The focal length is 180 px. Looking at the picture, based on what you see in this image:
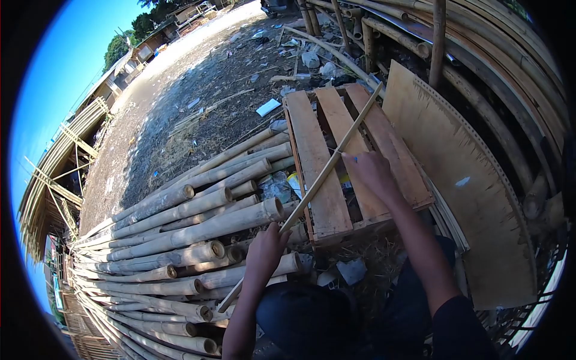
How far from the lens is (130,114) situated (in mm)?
3846

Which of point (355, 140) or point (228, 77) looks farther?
point (228, 77)

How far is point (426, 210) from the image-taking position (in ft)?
2.045

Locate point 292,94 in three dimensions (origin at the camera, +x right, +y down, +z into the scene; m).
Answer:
(-0.009, -0.338, 0.705)

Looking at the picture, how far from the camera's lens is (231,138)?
1350mm

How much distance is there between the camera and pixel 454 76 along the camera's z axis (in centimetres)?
42.6

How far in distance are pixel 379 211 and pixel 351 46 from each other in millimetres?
1530

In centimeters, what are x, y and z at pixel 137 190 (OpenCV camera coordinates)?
(-189.6, 16.2, 161.0)

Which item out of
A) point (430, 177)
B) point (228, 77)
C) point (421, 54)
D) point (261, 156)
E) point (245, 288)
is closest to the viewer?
point (245, 288)

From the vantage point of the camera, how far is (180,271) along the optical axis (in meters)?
0.763

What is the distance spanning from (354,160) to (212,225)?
56.2 centimetres

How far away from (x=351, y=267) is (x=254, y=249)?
0.475 metres

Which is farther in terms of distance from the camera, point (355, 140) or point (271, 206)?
point (271, 206)

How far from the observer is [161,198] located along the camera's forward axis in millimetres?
1030

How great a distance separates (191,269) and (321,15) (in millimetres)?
3051

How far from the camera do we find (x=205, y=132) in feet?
5.017

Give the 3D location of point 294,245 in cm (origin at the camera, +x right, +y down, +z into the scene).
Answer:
(-0.1, 31.4, 80.2)

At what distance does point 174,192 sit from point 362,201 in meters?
1.072

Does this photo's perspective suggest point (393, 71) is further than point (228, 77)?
No

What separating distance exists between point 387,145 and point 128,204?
2624mm

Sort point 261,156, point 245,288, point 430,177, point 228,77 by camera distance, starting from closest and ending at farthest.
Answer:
point 245,288
point 430,177
point 261,156
point 228,77

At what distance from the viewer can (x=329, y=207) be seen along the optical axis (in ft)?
1.440

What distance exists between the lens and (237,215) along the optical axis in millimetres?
650
